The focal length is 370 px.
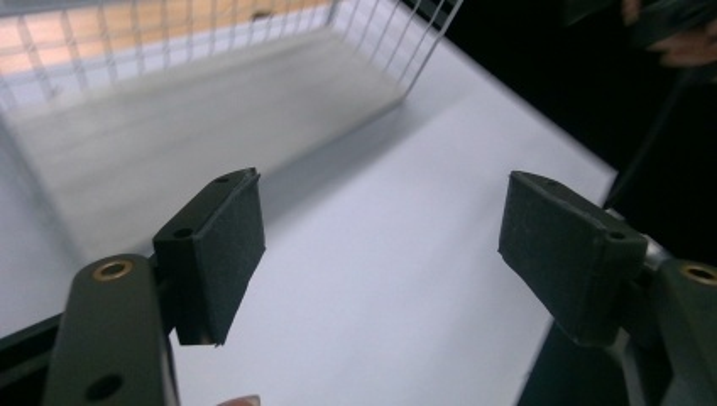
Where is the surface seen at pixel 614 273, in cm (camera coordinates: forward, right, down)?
(7.4, 5.2, 1.4)

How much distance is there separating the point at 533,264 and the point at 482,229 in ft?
1.100

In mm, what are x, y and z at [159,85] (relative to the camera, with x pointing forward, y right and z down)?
(348, -189, -112)

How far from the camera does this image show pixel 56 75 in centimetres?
31.3

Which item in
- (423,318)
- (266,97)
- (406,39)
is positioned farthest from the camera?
(406,39)

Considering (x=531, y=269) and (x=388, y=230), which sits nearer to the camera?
(x=531, y=269)

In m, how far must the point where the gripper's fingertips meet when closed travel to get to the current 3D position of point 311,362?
0.209

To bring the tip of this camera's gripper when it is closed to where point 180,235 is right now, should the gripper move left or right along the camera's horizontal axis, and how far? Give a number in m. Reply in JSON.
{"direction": "left", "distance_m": 0.041}

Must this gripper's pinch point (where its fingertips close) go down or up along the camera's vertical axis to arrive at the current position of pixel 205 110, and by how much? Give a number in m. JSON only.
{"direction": "up", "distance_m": 0.085}

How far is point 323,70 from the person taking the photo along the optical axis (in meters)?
0.458

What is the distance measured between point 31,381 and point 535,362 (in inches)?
14.87

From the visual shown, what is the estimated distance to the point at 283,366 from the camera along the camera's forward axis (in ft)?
0.865

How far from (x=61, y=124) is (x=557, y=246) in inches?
14.14

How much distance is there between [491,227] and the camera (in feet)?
1.391

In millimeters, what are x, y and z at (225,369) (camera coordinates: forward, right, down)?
(250, -91, 114)

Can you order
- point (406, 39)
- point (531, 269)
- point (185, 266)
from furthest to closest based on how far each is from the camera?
point (406, 39), point (531, 269), point (185, 266)

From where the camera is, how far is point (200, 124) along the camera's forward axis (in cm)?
34.2

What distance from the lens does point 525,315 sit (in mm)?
369

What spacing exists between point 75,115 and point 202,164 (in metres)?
0.106

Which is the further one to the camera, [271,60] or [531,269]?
[271,60]

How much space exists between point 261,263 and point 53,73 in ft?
0.796

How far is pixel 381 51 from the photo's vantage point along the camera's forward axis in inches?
21.14

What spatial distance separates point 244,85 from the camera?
15.33 inches

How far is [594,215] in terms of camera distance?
7.9cm

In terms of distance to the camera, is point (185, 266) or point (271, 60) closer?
point (185, 266)

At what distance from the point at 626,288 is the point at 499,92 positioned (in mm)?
620

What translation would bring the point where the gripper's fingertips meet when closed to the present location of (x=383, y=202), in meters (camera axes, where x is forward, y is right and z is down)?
(0.279, 0.021, 0.003)
